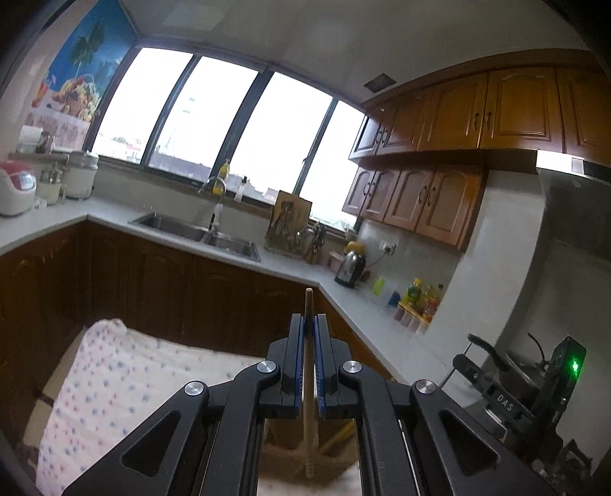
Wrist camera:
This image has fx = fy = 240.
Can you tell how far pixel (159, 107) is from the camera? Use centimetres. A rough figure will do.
about 128 centimetres
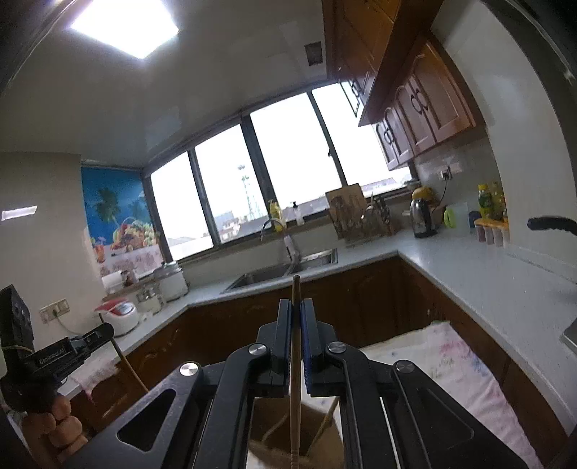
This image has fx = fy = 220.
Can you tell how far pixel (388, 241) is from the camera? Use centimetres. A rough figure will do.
about 131 centimetres
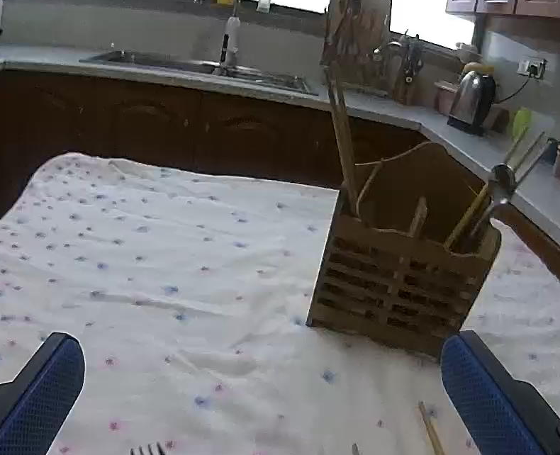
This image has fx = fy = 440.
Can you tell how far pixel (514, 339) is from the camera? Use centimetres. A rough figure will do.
about 45 centimetres
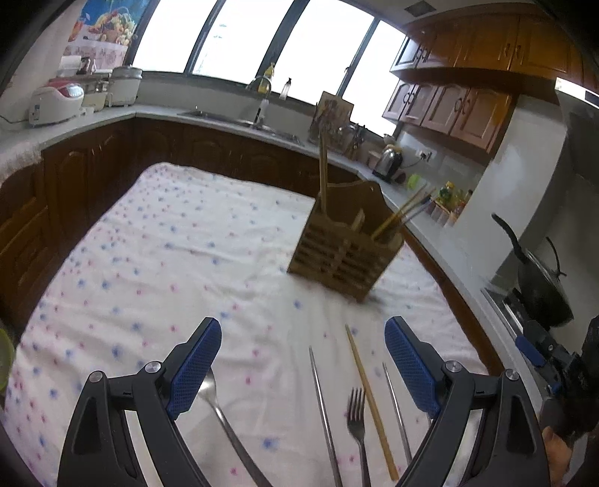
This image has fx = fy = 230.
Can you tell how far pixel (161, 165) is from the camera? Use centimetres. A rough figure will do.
about 46 centimetres
